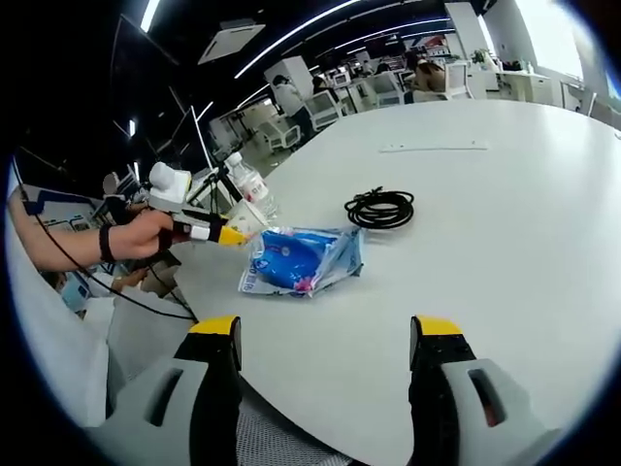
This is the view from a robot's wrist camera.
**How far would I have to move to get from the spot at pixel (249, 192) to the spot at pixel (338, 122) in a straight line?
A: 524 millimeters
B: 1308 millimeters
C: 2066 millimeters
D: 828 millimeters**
D

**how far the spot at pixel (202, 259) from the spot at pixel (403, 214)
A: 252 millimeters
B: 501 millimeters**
B

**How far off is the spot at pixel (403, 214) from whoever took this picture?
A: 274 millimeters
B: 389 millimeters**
A

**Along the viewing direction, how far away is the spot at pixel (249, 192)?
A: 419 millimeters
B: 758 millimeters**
A

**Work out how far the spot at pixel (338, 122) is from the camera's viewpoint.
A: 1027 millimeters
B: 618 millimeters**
A

